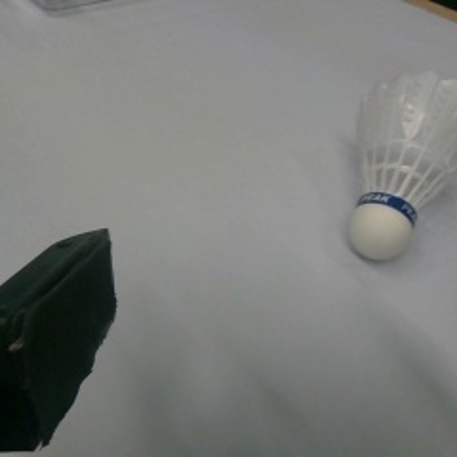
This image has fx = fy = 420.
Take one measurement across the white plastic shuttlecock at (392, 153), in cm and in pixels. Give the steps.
True size ~ 4.8 cm
Edges: (358, 125), (438, 190)
Size in the image = sqrt((438 - 358)**2 + (190 - 125)**2) = 103 px
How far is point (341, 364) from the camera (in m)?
0.149
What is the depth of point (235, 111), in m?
0.250
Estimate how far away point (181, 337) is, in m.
0.151
